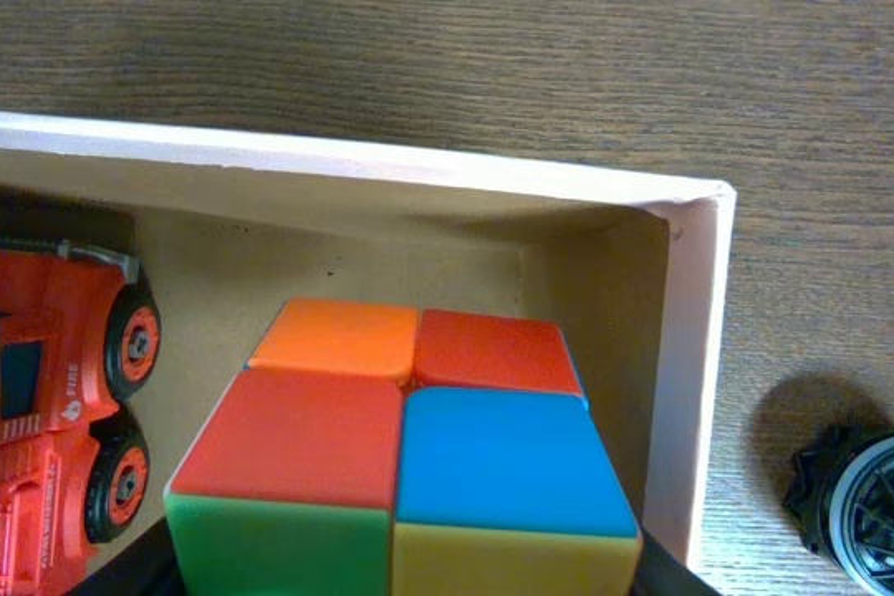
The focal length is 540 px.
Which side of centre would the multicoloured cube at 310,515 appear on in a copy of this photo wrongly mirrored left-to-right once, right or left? Right
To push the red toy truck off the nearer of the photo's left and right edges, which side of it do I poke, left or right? Right
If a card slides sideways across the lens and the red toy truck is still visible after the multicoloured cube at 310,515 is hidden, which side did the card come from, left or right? Right
